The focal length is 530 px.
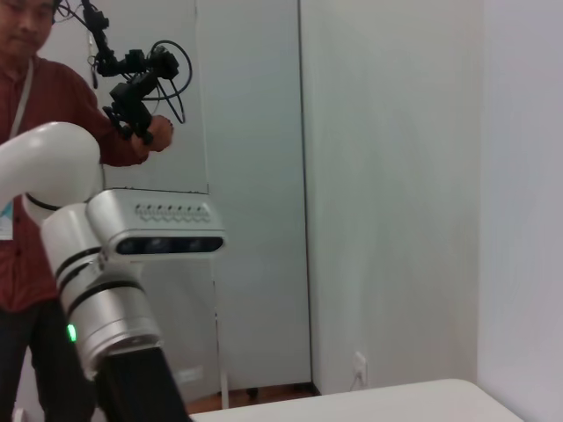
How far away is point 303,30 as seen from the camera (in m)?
2.12

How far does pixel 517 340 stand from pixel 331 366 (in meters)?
1.44

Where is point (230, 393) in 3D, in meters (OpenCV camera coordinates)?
(-0.248, 0.783, 2.317)

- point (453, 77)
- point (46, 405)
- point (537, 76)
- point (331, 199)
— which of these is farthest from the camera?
point (331, 199)

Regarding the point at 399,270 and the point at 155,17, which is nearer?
the point at 399,270

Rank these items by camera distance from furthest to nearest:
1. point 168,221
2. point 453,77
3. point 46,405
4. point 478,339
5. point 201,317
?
point 201,317, point 46,405, point 453,77, point 478,339, point 168,221

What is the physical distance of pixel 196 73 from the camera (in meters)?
2.09

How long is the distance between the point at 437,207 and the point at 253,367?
1389 mm

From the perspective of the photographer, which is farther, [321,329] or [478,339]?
[321,329]

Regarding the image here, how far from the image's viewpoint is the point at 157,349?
0.43 metres

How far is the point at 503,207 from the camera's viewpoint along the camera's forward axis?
71.9 centimetres

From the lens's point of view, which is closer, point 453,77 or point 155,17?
point 453,77

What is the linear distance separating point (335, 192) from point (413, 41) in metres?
0.68

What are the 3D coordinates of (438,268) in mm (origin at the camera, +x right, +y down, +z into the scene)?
(346, 128, 1226)

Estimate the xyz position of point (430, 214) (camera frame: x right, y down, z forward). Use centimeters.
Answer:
(33.6, 0.3, 125.2)

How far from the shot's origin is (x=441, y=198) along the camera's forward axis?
47.47 inches

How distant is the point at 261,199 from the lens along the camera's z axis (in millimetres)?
2215

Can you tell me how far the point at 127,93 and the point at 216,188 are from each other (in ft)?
3.19

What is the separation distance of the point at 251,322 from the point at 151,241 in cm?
195.5

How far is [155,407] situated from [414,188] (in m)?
1.03

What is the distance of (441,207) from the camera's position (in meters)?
1.21

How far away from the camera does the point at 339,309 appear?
192.0 cm

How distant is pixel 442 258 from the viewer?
121.1 centimetres
